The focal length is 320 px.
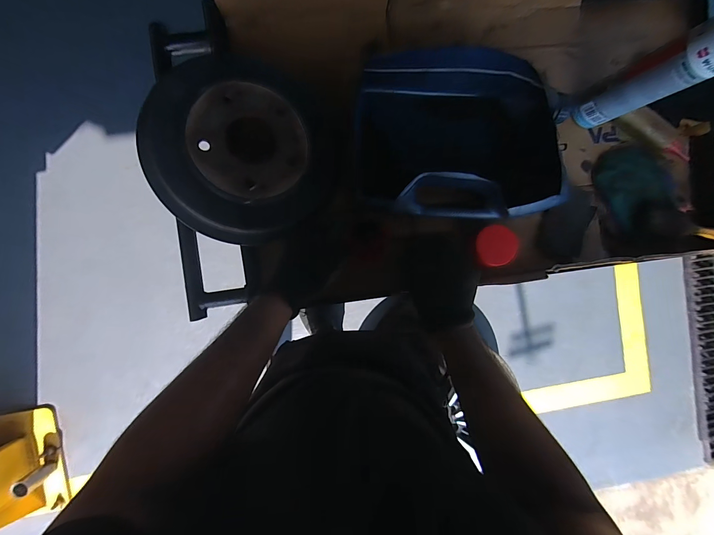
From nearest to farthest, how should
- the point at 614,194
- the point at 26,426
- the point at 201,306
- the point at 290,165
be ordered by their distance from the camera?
the point at 290,165, the point at 201,306, the point at 614,194, the point at 26,426

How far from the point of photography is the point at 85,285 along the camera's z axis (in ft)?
4.470

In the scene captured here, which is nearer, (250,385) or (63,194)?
(250,385)

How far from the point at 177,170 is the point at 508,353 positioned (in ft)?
4.724

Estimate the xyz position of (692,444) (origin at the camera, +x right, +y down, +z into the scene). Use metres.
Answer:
(1.668, 0.879, 1.607)

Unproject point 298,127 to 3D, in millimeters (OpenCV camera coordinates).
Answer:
(-82, -196, 453)

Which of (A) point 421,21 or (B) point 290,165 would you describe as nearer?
(B) point 290,165

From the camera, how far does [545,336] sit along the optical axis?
1447 millimetres

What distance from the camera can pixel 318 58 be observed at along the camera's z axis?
19.46 inches

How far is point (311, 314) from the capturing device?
1284 mm

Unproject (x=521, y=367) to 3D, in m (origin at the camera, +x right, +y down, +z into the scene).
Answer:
(0.746, 0.452, 1.466)

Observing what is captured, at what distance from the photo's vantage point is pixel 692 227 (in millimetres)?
538

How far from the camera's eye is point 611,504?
1592 mm

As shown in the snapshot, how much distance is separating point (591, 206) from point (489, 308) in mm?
904

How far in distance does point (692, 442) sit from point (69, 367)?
9.532 ft

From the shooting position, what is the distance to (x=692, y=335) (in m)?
1.555

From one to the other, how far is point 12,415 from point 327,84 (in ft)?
5.572

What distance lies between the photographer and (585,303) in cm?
146.1

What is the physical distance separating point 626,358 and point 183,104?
1974 millimetres

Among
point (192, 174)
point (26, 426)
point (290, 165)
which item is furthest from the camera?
point (26, 426)

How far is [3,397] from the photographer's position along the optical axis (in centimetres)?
127.8

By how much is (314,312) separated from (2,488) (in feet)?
4.201

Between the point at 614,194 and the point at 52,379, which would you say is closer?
the point at 614,194
